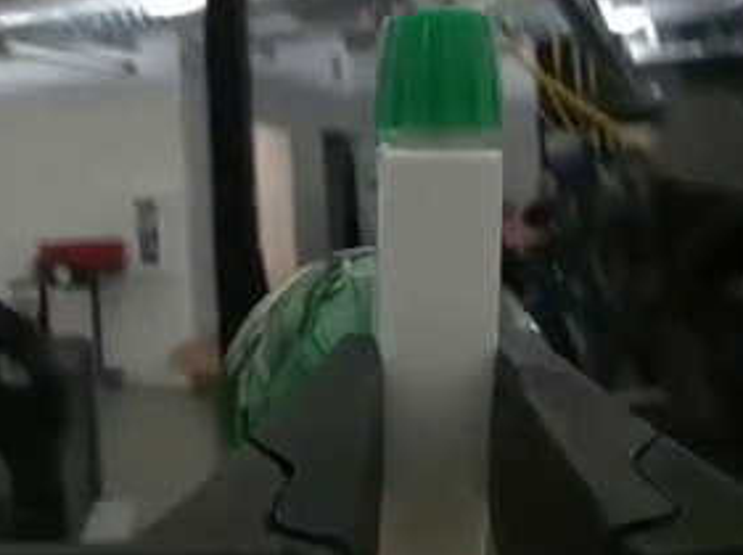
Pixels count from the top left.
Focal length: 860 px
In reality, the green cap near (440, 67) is 1.3 cm wide.
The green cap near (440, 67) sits 9.6 cm from the camera.
